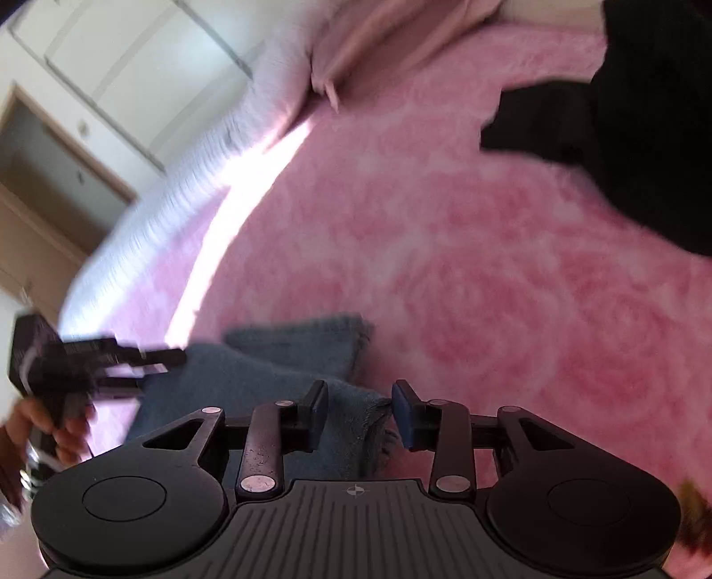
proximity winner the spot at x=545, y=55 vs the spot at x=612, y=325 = The spot at x=612, y=325.
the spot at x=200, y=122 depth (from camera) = 165.9 centimetres.
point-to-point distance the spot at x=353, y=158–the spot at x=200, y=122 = 181.6 centimetres.
